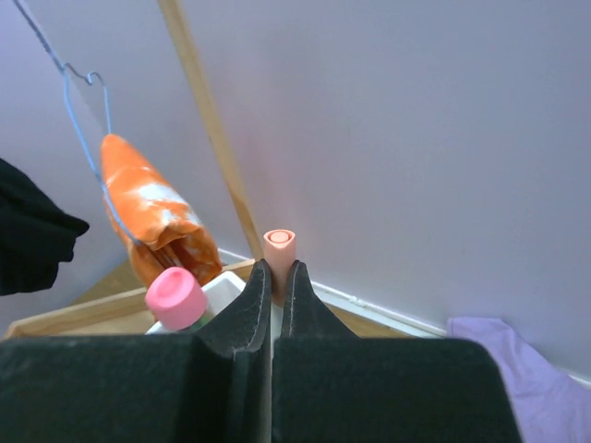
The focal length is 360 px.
Operator: At what distance from the camera does pixel (36, 208) appear? Measure in centimeters. Format: JSON
Robot: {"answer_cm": 44.9}
Operator: Please tell me the depth of pixel (203, 137) as seen from the camera. Measure in centimeters. Format: JSON
Robot: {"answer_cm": 67.2}
Operator: Pixel (96, 350) vs pixel (577, 73), which is nearer the lens? Format: JSON
Robot: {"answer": "pixel (96, 350)"}
